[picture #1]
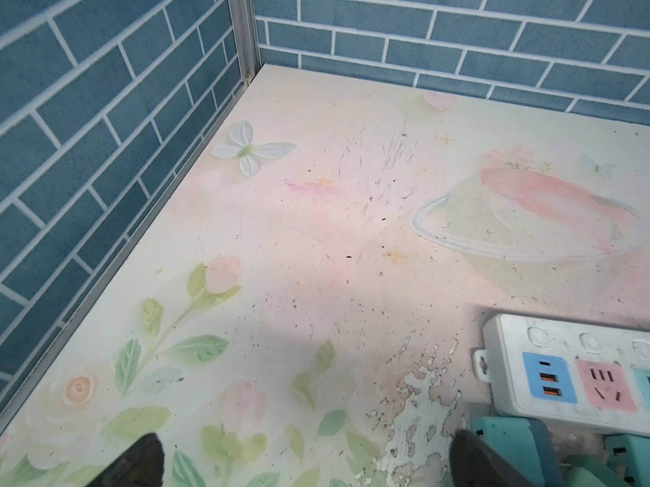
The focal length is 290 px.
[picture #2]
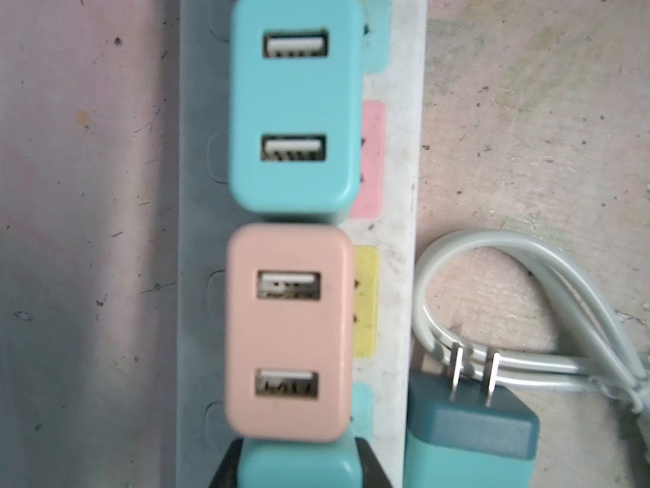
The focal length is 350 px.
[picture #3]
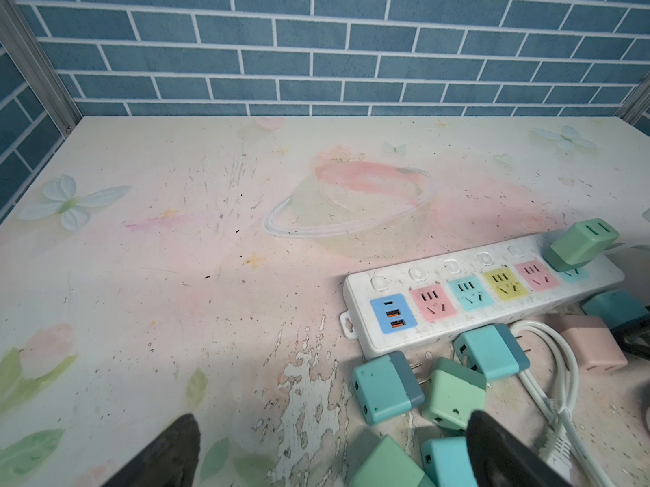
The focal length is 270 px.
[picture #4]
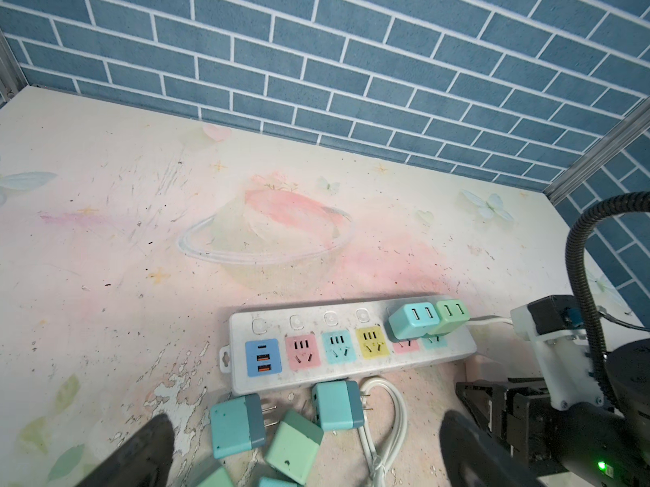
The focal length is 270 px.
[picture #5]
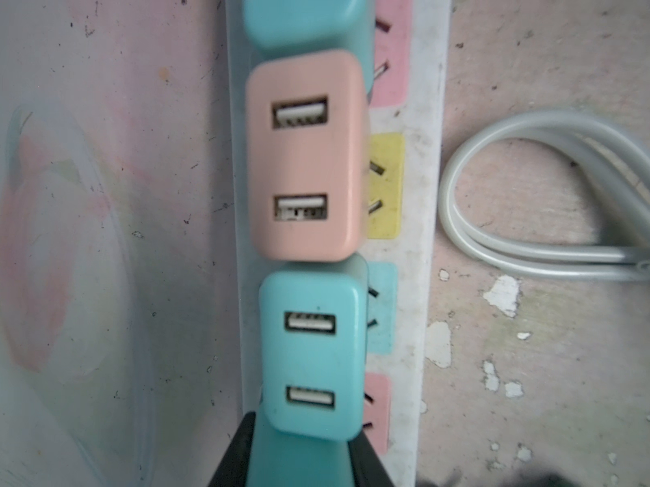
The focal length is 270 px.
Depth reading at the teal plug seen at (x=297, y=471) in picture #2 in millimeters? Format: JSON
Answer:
{"value_mm": 69}
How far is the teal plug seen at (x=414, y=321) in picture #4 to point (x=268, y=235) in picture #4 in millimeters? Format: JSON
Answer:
{"value_mm": 234}
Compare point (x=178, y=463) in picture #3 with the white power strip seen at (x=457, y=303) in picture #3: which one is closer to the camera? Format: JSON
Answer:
{"value": "point (x=178, y=463) in picture #3"}
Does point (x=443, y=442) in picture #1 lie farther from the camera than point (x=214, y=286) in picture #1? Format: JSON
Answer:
{"value": false}
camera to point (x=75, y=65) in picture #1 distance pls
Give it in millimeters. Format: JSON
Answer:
{"value_mm": 292}
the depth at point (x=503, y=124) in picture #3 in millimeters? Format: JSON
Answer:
{"value_mm": 593}
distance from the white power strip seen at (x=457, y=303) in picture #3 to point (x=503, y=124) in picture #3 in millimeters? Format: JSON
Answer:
{"value_mm": 508}
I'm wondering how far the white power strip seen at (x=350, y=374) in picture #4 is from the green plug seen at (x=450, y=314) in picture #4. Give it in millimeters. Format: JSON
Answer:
{"value_mm": 131}
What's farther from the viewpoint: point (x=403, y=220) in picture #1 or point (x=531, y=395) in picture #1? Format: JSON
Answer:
{"value": "point (x=403, y=220) in picture #1"}
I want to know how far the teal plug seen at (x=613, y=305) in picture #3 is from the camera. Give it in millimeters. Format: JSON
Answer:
{"value_mm": 273}
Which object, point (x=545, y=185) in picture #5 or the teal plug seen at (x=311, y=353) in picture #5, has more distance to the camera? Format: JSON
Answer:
{"value": "point (x=545, y=185) in picture #5"}
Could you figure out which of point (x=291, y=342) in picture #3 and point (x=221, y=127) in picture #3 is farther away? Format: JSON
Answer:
{"value": "point (x=221, y=127) in picture #3"}
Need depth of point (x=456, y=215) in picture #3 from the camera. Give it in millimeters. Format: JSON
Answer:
{"value_mm": 391}
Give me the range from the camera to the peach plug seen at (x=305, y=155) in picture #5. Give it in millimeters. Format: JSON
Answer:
{"value_mm": 59}
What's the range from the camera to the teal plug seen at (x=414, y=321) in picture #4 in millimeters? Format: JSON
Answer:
{"value_mm": 296}
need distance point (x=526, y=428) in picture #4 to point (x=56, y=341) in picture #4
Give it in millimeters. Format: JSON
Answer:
{"value_mm": 454}
